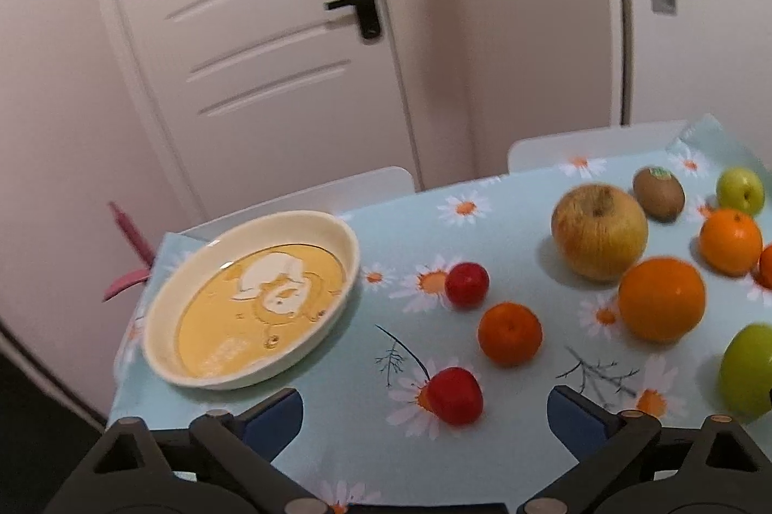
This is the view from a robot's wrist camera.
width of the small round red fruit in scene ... 1.4 inches
